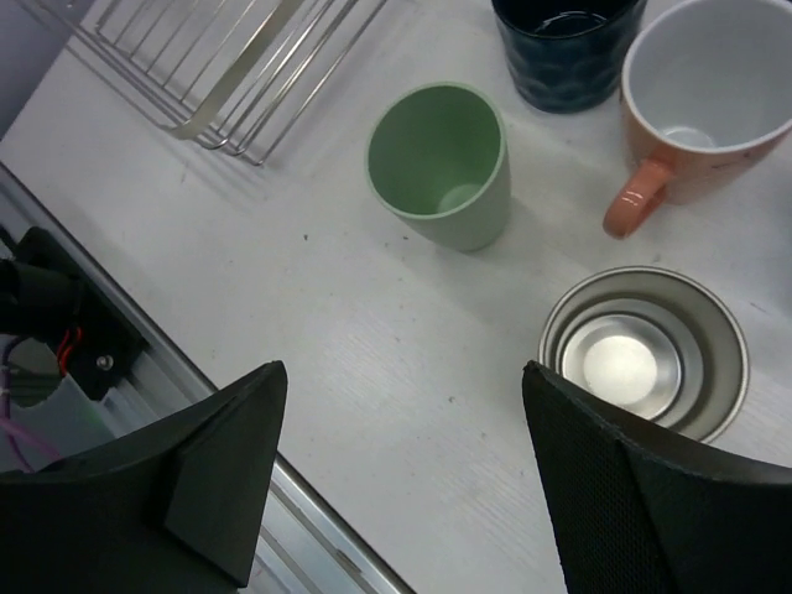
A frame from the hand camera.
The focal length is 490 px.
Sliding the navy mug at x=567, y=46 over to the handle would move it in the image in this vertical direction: down.
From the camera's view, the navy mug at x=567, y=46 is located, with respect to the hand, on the right.
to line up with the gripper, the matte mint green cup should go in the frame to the left.
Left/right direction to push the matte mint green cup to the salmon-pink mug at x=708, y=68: right.
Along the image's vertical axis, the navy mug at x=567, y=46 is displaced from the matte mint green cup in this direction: up.
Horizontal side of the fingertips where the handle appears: right
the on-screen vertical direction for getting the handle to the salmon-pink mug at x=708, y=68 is up
